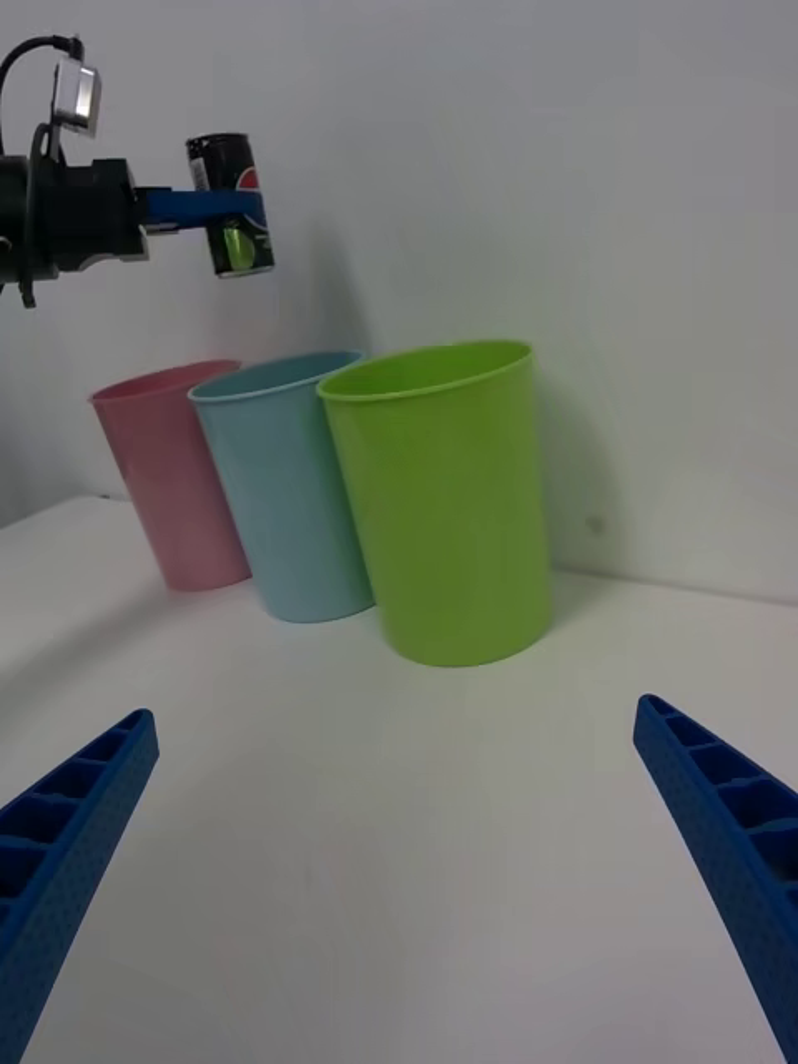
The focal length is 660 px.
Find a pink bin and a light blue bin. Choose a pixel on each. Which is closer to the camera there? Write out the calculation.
Pink bin: at (167, 472), depth ≈ 63.5 cm
Light blue bin: at (286, 482), depth ≈ 53.9 cm
Comparison: 53.9 < 63.5
Closer: light blue bin
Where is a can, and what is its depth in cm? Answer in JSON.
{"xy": [223, 165], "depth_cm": 50.8}
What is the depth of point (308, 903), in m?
0.354
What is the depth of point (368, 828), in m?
0.391
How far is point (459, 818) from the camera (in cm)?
38.7
